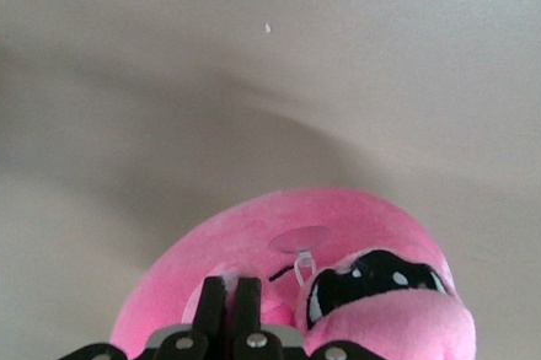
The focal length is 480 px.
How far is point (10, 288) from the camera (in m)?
0.452
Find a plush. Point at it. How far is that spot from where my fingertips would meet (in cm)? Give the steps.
Where the fingertips would meet: at (232, 302), depth: about 16.4 cm
Plush: at (349, 269), depth: about 15.0 cm
Forward = object depth - fingertip depth = 15.0 - 16.4 = -1.4 cm
Right of the fingertips: about 3.8 cm
Down from the fingertips: about -1.5 cm
Total distance = sqrt(forward^2 + right^2 + down^2) = sqrt((-1.4)^2 + 3.8^2 + (-1.5)^2) = 4.3 cm
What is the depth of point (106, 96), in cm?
36.8
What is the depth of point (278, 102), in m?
0.356
